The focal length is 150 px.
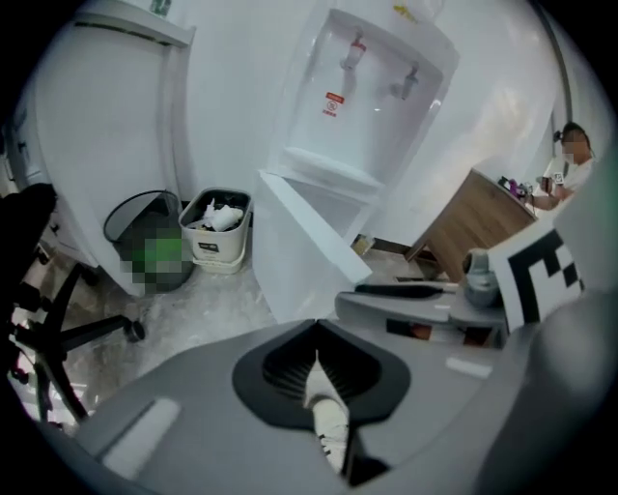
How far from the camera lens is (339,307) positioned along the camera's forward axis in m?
0.122

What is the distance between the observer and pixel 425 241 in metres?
0.806

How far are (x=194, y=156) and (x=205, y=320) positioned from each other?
0.567 m

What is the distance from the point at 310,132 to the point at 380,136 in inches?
5.57

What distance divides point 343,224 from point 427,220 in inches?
27.90

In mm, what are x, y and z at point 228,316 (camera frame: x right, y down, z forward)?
(-262, 220, 405)

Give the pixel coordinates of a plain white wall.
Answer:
[223, 116]

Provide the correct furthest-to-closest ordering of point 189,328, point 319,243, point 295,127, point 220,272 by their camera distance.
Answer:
point 220,272
point 189,328
point 295,127
point 319,243

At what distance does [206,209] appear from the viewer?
18.96 inches

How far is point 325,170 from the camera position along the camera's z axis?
0.806 ft

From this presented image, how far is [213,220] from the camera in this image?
40.1 cm

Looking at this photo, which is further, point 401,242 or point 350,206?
point 401,242

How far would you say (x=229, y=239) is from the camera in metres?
0.379

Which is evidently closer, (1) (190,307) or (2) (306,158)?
(2) (306,158)

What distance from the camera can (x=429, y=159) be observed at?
48.6 centimetres

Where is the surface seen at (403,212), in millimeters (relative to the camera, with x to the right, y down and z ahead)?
(499, -193, 697)

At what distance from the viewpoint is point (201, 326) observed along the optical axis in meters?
0.357

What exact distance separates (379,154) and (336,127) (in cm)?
10.7
